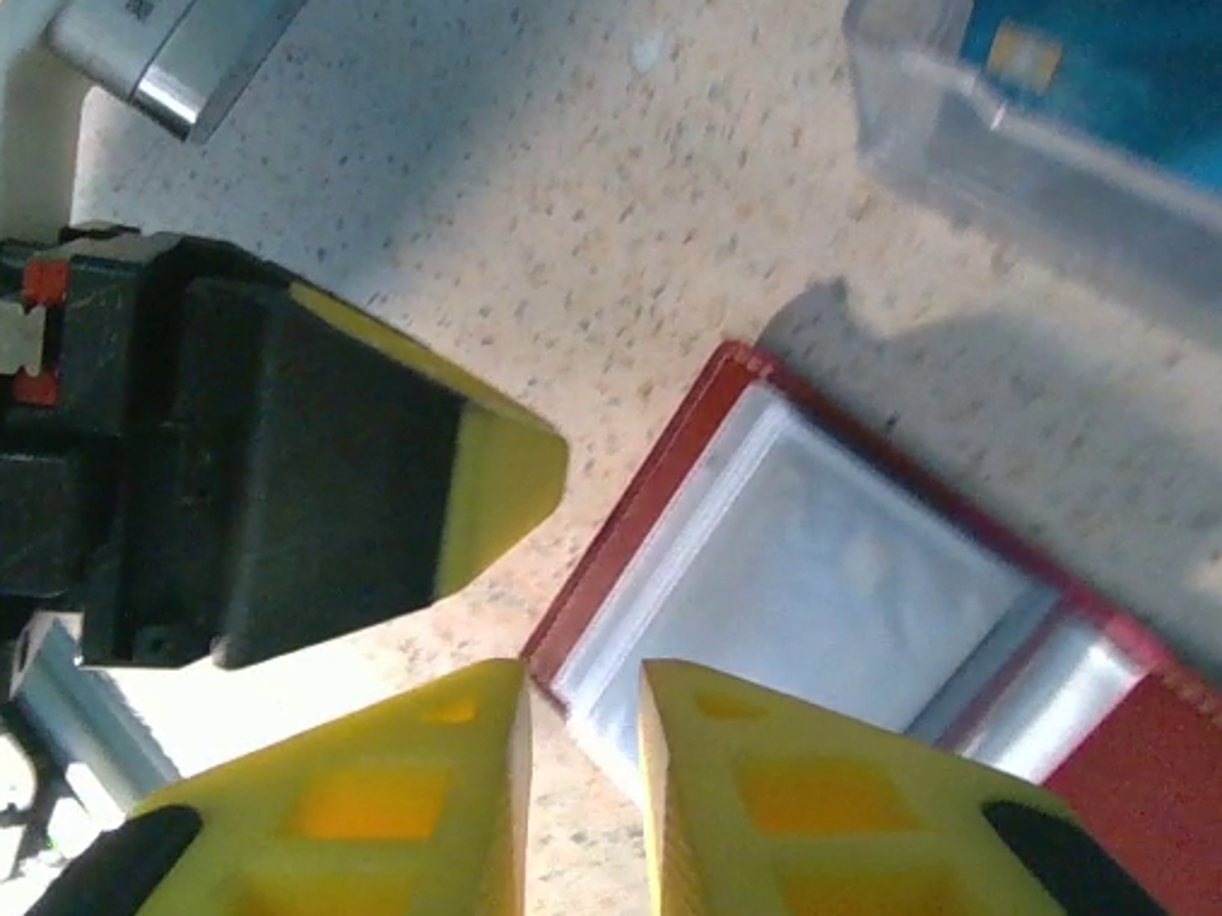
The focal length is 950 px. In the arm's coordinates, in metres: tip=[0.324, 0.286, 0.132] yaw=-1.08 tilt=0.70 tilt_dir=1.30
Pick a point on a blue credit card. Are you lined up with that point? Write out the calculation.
Blue credit card: pixel (1158, 47)
Going straight down, the gripper lands at: (870, 531)
Gap right in the image ≈ 0.049 m
Gap up in the image ≈ 0.079 m
Image right, in the arm's axes = (cos(yaw), sin(yaw)) = (cos(-1.08), sin(-1.08)) = (0.471, -0.882)
Image up, in the arm's axes = (-sin(yaw), cos(yaw)) = (0.882, 0.471)
Move = gap right × image right + gap up × image up = 0.049 × (0.471, -0.882) + 0.079 × (0.882, 0.471) = (0.093, -0.006) m
New position = tip + move = (0.324, 0.286) + (0.093, -0.006) = (0.417, 0.280) m
Length of the move = √(0.093² + (-0.006)²) = 0.093 m
Lined up (within 0.02 m)? 0.093 ≥ 0.02, so no
